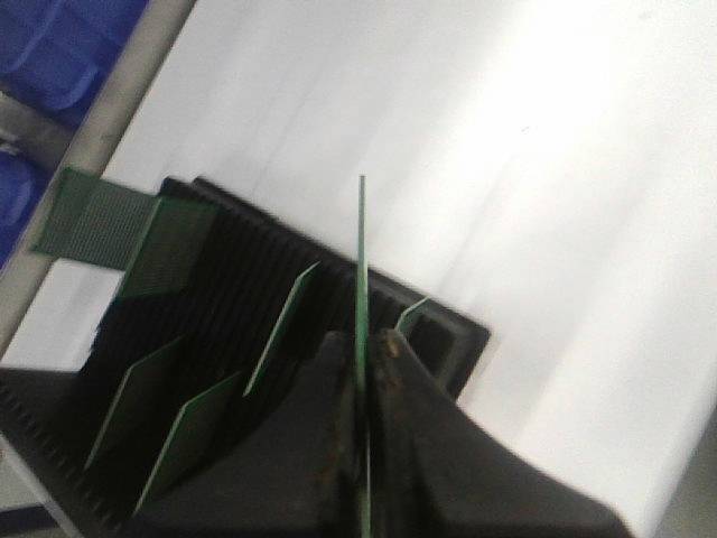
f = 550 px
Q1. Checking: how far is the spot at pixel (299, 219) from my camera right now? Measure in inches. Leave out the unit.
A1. 16

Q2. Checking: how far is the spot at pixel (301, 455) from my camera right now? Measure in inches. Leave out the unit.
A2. 3

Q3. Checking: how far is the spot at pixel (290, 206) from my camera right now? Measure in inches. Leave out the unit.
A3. 16

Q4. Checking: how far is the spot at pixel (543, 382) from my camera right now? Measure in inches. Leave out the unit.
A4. 12

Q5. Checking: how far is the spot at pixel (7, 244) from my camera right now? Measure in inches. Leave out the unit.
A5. 18

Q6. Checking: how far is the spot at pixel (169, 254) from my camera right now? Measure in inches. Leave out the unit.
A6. 14

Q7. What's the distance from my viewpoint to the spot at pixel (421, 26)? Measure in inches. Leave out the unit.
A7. 15

